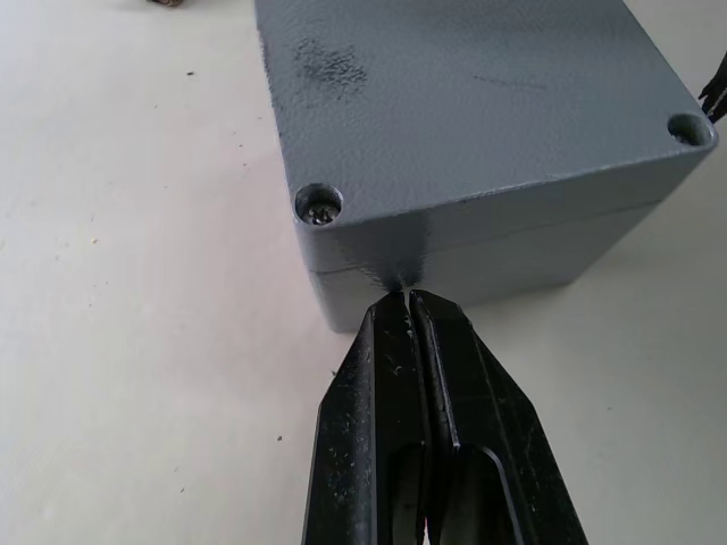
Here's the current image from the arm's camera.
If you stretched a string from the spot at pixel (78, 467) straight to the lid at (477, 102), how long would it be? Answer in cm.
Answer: Around 12.4cm, point to point.
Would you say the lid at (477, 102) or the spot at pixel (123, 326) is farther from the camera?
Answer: The spot at pixel (123, 326) is further away.
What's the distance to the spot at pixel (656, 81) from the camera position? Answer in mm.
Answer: Around 82mm.
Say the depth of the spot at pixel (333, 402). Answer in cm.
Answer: Roughly 6.5cm.
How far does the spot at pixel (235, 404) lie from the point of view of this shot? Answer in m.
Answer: 0.115m, roughly.
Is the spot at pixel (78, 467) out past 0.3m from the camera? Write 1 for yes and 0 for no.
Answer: 0
